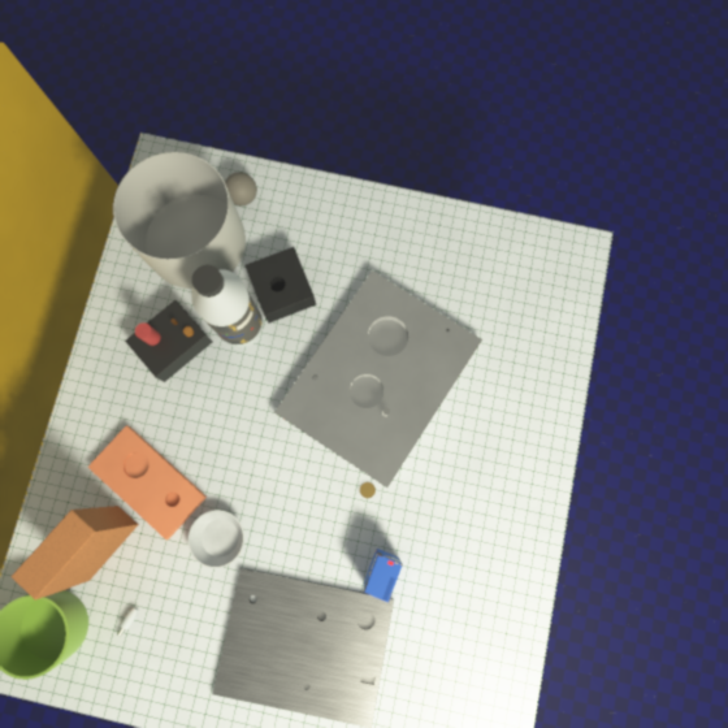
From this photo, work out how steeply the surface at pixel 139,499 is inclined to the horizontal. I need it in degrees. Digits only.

0

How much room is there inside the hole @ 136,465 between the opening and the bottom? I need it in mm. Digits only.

6

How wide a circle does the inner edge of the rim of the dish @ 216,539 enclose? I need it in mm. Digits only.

62

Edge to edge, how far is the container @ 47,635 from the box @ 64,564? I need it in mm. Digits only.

19

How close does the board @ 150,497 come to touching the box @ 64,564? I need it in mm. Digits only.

11

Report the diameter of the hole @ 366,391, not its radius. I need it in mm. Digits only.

42

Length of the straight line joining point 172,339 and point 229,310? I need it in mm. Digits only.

135

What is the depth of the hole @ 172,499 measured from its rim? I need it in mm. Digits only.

9

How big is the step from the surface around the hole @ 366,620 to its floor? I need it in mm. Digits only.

5

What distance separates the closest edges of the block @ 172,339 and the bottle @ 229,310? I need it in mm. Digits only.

11

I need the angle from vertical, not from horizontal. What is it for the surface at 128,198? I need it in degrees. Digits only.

0

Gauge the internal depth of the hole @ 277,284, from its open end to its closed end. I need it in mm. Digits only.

18

